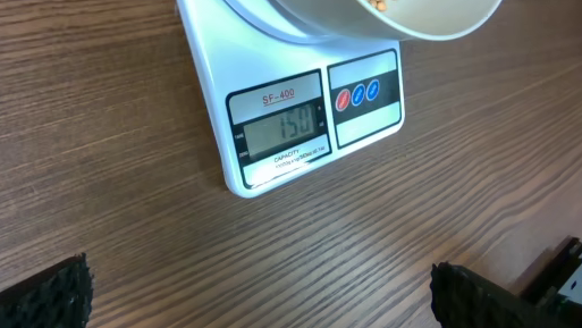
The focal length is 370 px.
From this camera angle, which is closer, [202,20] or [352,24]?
[352,24]

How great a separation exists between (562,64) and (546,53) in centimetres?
4.4

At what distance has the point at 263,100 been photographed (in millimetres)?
202

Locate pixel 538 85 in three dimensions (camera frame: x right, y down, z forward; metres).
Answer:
(0.286, -0.091, 0.436)

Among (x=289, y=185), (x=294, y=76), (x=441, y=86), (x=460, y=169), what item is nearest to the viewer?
(x=294, y=76)

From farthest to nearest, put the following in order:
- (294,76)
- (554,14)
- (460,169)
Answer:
(554,14) > (460,169) > (294,76)

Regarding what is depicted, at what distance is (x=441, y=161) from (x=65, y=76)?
299 millimetres

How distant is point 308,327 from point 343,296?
0.035 meters

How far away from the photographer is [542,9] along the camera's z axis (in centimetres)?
43.1

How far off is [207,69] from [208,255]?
0.347 ft

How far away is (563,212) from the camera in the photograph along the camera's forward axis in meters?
0.496

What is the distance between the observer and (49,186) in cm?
16.5

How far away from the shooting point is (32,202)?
0.162m

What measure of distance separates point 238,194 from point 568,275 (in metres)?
0.445

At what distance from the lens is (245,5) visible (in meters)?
0.177

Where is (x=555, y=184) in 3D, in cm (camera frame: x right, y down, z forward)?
(33.1, 2.5, 47.8)

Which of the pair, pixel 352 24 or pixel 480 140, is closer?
pixel 352 24

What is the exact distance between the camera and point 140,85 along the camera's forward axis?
0.185 meters

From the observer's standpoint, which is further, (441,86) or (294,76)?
(441,86)

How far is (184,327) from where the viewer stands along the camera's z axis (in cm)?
20.9

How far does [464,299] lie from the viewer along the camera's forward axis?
0.089 meters

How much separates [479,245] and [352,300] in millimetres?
176

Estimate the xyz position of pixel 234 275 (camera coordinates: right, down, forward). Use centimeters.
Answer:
(-3.5, 6.7, 22.5)
